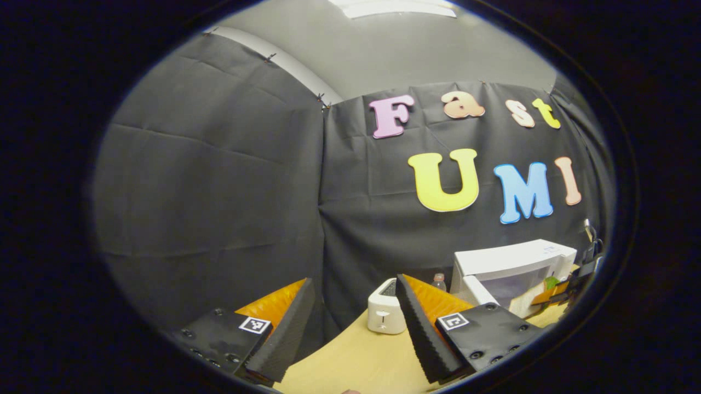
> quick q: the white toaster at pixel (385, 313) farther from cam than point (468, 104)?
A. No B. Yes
A.
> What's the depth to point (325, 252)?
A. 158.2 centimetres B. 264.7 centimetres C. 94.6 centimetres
C.
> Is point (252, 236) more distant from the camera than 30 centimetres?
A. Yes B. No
A.
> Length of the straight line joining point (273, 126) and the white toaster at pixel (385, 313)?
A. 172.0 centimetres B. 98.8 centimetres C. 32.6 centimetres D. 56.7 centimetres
B.
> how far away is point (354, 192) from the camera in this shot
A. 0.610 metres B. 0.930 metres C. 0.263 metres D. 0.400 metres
B.
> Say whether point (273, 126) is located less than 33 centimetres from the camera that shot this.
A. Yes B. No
B.
